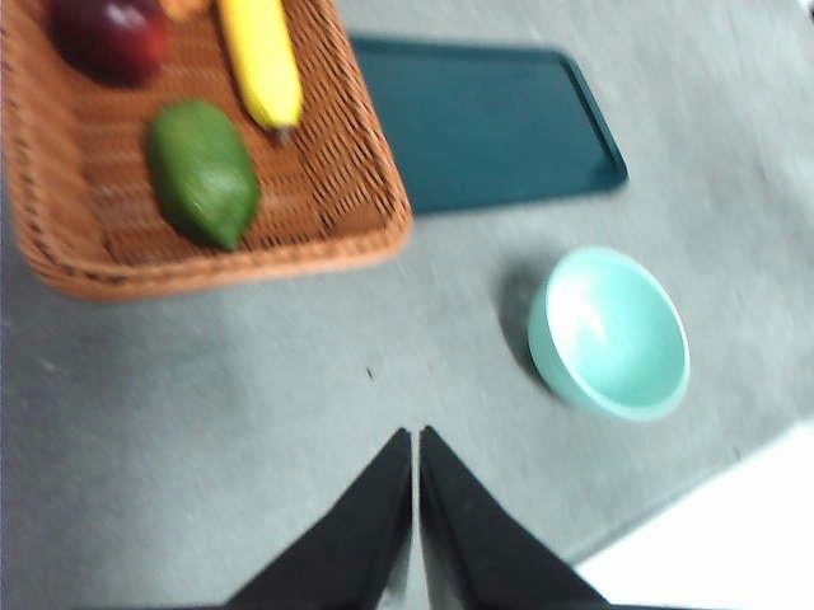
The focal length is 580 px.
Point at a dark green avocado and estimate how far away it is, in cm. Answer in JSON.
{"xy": [201, 174], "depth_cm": 30.1}
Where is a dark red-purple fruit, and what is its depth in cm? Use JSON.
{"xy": [108, 32], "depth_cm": 31.3}
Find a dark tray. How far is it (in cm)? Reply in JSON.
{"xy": [483, 121], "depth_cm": 49.8}
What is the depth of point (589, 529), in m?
0.391
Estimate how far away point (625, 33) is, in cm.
65.3
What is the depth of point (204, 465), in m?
0.307
